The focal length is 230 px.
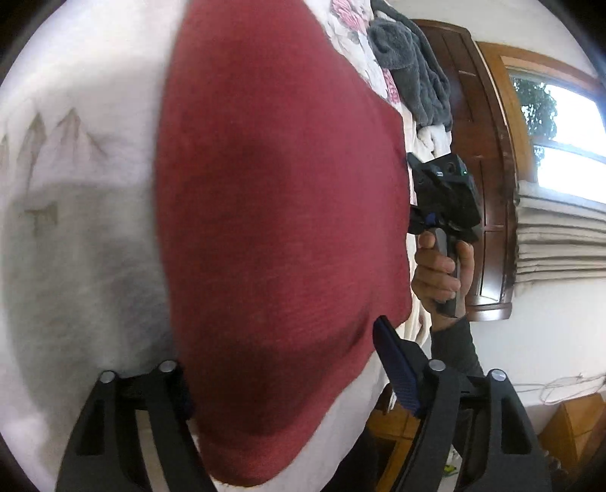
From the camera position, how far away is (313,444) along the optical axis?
0.218m

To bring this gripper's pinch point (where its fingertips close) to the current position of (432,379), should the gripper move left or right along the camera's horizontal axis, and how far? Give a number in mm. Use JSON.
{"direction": "right", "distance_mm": 47}

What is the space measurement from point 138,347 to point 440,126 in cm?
106.3

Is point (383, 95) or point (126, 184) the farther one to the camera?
point (383, 95)

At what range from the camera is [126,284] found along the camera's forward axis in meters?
0.068

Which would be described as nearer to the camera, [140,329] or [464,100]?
[140,329]

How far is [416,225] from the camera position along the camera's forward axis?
0.328 metres

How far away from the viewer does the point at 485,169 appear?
81.7 centimetres

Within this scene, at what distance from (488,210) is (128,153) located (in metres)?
1.256

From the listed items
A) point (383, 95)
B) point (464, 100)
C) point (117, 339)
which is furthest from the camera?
point (464, 100)

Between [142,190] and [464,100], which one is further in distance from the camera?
[464,100]

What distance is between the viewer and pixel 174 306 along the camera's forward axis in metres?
0.084

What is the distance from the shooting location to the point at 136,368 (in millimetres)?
68

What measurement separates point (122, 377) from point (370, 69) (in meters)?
0.514

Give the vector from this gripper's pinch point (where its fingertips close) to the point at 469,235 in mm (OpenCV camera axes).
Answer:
(247, -68, 148)

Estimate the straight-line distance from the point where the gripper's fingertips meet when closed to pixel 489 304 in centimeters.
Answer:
123.5

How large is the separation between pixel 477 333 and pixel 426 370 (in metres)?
1.367

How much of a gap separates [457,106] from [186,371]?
1.383 meters

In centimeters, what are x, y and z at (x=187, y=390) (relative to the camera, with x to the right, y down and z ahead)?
(-4.2, 4.8, 6.6)

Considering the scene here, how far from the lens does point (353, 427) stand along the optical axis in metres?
0.325

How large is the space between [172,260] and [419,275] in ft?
0.991

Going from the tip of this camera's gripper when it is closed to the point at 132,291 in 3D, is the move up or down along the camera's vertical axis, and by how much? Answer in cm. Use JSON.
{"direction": "up", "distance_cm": 2.2}

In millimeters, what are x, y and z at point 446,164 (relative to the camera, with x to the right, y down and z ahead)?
(226, -148, 294)

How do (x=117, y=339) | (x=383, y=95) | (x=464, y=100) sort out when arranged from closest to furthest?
(x=117, y=339), (x=383, y=95), (x=464, y=100)

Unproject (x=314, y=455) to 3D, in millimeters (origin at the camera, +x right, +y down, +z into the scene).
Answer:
(15, 261, 224)

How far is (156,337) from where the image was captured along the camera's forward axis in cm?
7.8

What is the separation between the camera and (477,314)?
36.02 inches
